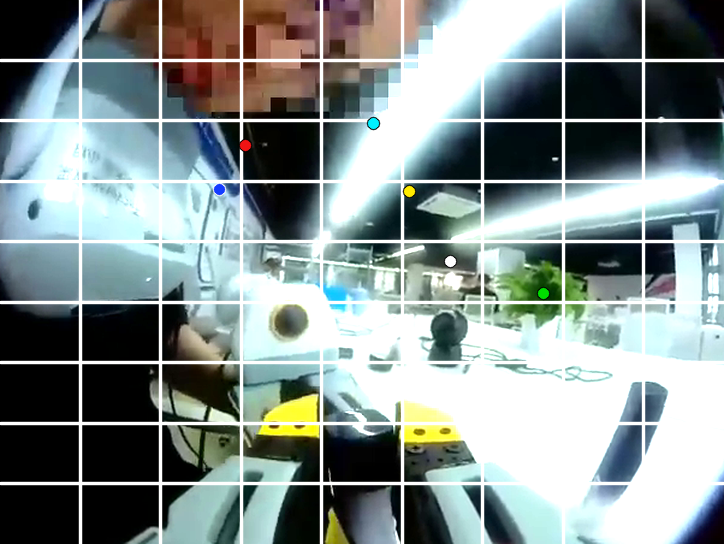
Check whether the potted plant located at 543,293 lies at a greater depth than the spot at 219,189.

No

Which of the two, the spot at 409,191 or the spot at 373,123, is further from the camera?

The spot at 409,191

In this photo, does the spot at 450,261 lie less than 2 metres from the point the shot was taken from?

No

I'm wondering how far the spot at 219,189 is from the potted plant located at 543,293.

3.14 metres

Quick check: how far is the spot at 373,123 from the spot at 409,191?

1.70 metres

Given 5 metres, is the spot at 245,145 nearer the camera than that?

Yes

